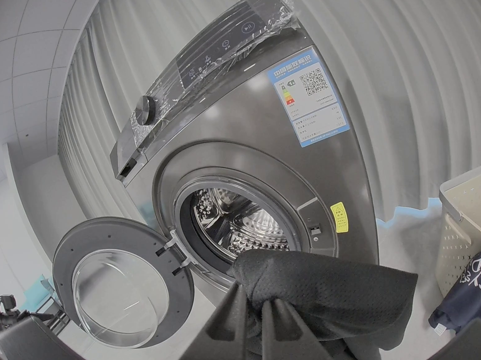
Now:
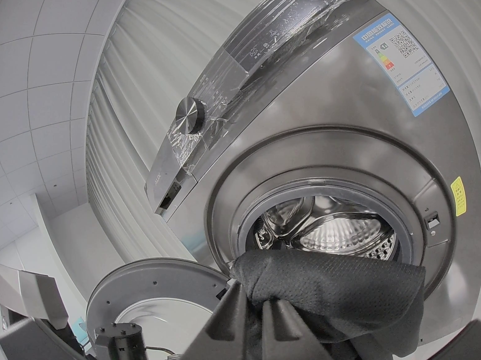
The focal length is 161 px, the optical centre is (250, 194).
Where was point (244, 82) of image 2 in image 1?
[182, 96]
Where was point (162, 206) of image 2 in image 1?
[122, 174]
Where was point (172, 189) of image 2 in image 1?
[130, 162]
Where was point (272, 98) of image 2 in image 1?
[199, 113]
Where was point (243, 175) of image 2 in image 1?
[178, 164]
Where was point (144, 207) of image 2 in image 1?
[110, 169]
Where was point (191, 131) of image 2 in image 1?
[145, 123]
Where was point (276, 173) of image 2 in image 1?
[200, 167]
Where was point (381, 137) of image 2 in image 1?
[272, 158]
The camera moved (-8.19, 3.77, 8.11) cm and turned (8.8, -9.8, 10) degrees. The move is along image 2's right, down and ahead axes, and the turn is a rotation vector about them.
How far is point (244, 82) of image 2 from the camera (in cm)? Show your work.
In image 1: (182, 96)
Lens distortion: too large to triangulate
Estimated depth ~ 17.1 cm
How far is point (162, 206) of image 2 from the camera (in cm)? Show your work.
In image 1: (122, 174)
Lens distortion: too large to triangulate
Estimated depth ~ 36.9 cm
